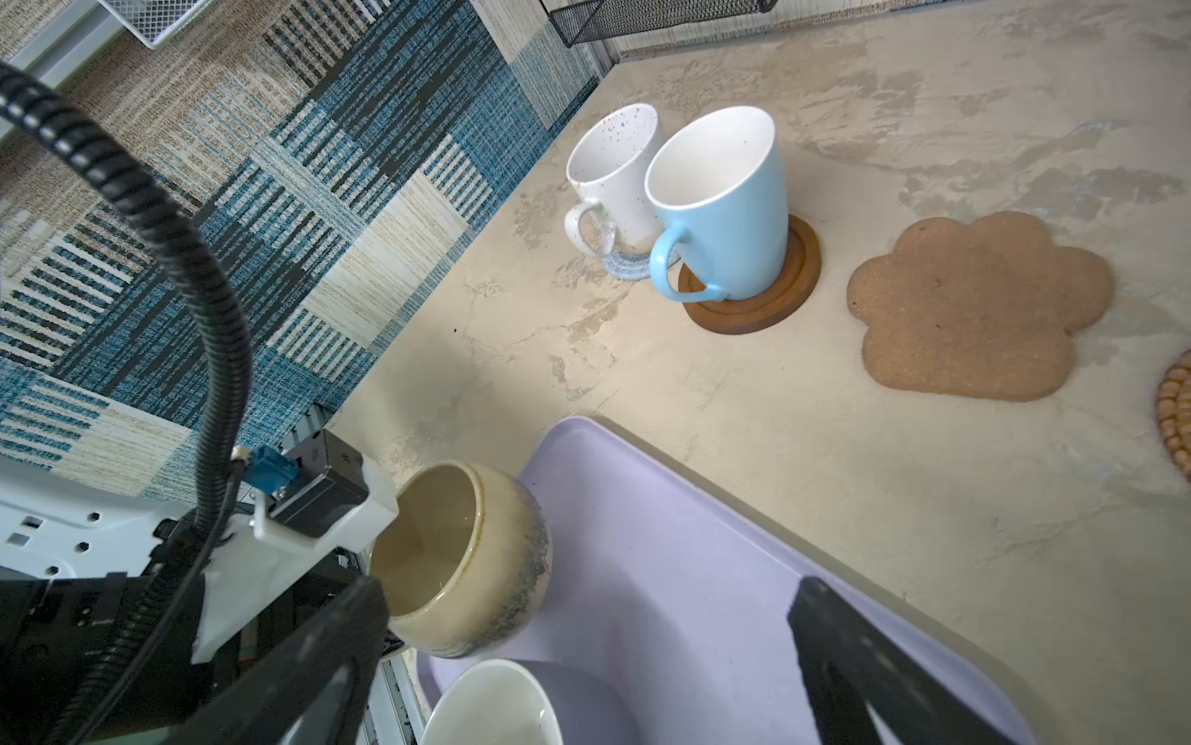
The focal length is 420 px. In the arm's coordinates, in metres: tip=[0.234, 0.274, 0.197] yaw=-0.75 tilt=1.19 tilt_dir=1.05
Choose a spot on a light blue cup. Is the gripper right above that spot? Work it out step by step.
Light blue cup: pixel (713, 177)
Where the gripper would land: (757, 667)
Error right in the picture ≈ 0.055 m, after correcting for the viewing angle (in raw pixels, the point is left of the landing spot)
Error up in the picture ≈ 0.275 m
Picture right, in the arm's axes = (cos(yaw), sin(yaw)) = (cos(-0.75), sin(-0.75)) = (0.732, -0.682)
Picture up, in the arm's axes = (-sin(yaw), cos(yaw)) = (0.682, 0.732)
Move = error right * picture right + error up * picture up = 0.055 * (0.732, -0.682) + 0.275 * (0.682, 0.732) = (0.228, 0.164) m
Target = tip + move = (0.234, 0.274) + (0.228, 0.164) = (0.462, 0.438) m
Distance to move = sqrt(0.228^2 + 0.164^2) = 0.281 m
Lined up (within 0.02 m)? 0.281 >= 0.02, so no
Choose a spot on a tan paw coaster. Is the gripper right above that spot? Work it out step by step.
Tan paw coaster: pixel (974, 303)
Where the gripper would land: (757, 667)
Error right in the picture ≈ 0.166 m
Error up in the picture ≈ 0.158 m
Picture right, in the arm's axes = (cos(yaw), sin(yaw)) = (cos(-0.75), sin(-0.75)) = (0.732, -0.682)
Picture up, in the arm's axes = (-sin(yaw), cos(yaw)) = (0.682, 0.732)
Move = error right * picture right + error up * picture up = 0.166 * (0.732, -0.682) + 0.158 * (0.682, 0.732) = (0.229, 0.002) m
Target = tip + move = (0.234, 0.274) + (0.229, 0.002) = (0.463, 0.276) m
Distance to move = sqrt(0.229^2 + 0.002^2) = 0.229 m
Lined up (within 0.02 m)? 0.229 >= 0.02, so no
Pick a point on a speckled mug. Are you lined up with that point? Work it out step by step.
Speckled mug: pixel (477, 503)
Where the gripper would land: (757, 667)
Error right in the picture ≈ -0.112 m
Error up in the picture ≈ 0.070 m
Picture right, in the arm's axes = (cos(yaw), sin(yaw)) = (cos(-0.75), sin(-0.75)) = (0.732, -0.682)
Picture up, in the arm's axes = (-sin(yaw), cos(yaw)) = (0.682, 0.732)
Move = error right * picture right + error up * picture up = -0.112 * (0.732, -0.682) + 0.070 * (0.682, 0.732) = (-0.034, 0.128) m
Target = tip + move = (0.234, 0.274) + (-0.034, 0.128) = (0.200, 0.402) m
Distance to move = sqrt((-0.034)^2 + 0.128^2) = 0.132 m
Lined up (within 0.02 m)? 0.132 >= 0.02, so no
